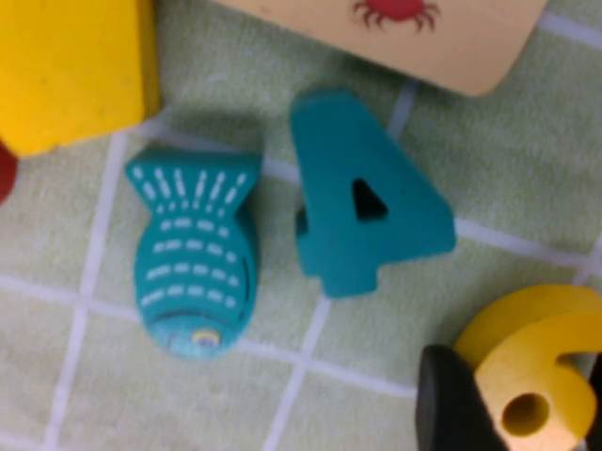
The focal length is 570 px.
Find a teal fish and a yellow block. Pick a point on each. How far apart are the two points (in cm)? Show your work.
Teal fish: pixel (194, 254), depth: about 11.7 cm
Yellow block: pixel (71, 67), depth: about 10.2 cm
Difference in the image plane: about 3.9 cm
Depth difference = 11.7 - 10.2 = 1.5 cm
Distance = sqrt(difference in the image plane^2 + depth difference^2) = sqrt(3.9^2 + 1.5^2) = 4.2 cm
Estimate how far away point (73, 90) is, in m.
0.104
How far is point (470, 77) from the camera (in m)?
0.097
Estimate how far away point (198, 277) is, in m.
0.118
